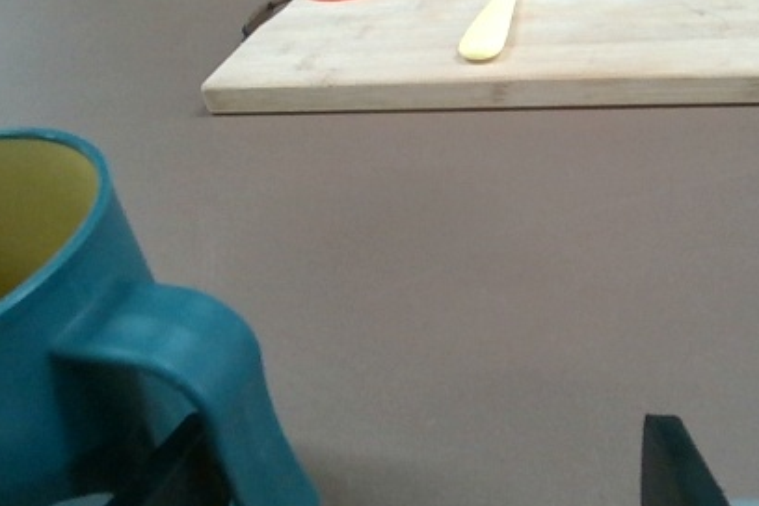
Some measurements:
Q: Which side of the photo is the handle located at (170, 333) on, right or left?
A: Left.
Q: A pointer held at the cup should indicate the handle. Which way in the image does it aim horizontally, right or left?
A: Right.
Q: Suppose another picture is butted against this photo's right edge. Is the cup nearer that shared border than the opposite edge?
A: No.
